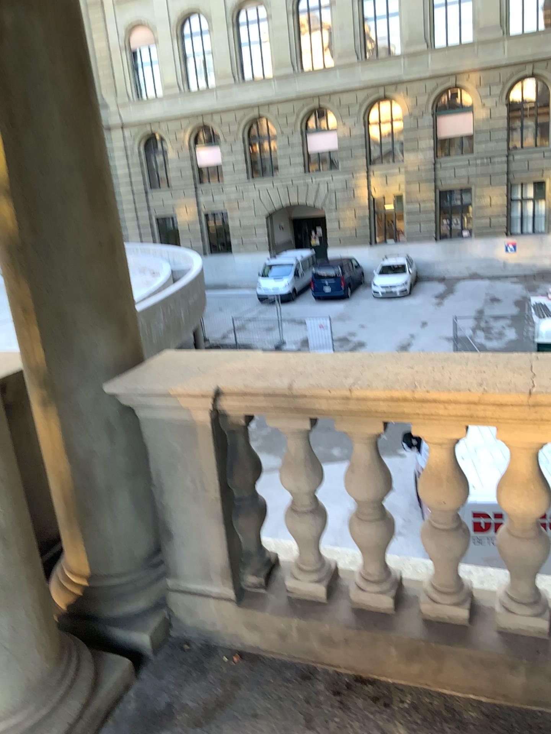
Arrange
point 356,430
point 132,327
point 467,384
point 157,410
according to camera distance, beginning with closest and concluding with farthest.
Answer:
point 467,384 < point 356,430 < point 157,410 < point 132,327

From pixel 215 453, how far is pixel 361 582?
0.64 meters

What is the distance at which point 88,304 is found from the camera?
6.57 feet

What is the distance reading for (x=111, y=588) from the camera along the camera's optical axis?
223 centimetres

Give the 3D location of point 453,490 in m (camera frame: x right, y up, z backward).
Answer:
(0.52, -0.38, -1.78)

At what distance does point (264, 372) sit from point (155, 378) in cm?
37

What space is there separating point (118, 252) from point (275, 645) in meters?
1.45

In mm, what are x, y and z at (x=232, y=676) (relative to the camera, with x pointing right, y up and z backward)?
(-139, -1055, -2023)

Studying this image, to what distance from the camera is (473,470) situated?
1754mm

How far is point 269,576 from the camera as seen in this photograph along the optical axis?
2146mm

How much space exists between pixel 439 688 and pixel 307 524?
24.8 inches

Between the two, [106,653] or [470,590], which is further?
[106,653]

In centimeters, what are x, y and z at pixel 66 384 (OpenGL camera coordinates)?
(-70, -8, -204)

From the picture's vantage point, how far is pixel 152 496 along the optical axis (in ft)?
7.18

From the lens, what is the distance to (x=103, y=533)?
2197 mm

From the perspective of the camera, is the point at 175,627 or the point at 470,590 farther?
the point at 175,627

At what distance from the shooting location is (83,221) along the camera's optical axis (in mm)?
1938

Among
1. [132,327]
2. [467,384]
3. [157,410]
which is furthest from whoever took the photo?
[132,327]

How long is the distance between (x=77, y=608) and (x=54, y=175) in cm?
151

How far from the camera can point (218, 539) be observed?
2.07 meters

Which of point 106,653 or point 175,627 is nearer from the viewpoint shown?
point 106,653

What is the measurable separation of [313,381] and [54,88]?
1165mm

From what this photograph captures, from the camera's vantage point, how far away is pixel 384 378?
171 centimetres
